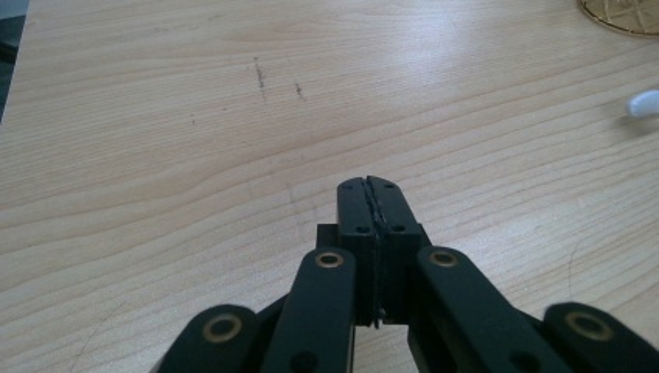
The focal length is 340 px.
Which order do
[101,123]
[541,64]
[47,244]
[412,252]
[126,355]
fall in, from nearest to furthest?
[412,252] < [126,355] < [47,244] < [101,123] < [541,64]

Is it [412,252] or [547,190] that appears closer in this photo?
[412,252]

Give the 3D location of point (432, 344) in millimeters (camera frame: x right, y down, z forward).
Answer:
(21, 32, 67)

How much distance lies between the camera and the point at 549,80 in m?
0.20

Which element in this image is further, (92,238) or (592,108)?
(592,108)

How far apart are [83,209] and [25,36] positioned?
159mm

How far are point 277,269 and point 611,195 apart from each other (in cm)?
16.4

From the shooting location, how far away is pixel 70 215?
0.520 feet

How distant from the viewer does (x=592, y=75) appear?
206mm

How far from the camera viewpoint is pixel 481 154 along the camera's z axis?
0.17m

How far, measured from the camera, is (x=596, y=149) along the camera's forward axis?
17.7 cm

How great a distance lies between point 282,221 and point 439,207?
0.244 ft

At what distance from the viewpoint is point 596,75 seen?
0.21m

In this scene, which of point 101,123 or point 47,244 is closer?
point 47,244

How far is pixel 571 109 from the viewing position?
19.1cm

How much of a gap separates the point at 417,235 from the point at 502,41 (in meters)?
0.20

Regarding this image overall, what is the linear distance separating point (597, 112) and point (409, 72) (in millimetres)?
109

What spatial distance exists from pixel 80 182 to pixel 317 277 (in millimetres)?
160

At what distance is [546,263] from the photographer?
145 millimetres

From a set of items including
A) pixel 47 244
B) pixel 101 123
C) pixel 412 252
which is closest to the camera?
pixel 412 252

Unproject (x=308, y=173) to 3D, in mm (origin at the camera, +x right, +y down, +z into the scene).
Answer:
(-10, -6, 170)

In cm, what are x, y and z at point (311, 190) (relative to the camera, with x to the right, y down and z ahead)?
(-0.8, 0.2, 16.5)

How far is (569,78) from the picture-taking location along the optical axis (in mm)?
205
